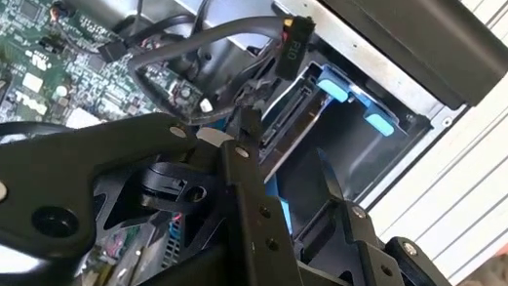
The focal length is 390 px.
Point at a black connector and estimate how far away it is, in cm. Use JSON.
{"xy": [298, 32], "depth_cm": 14.1}
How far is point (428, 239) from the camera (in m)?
0.433
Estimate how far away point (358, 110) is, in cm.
27.6
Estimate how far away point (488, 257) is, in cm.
45.3
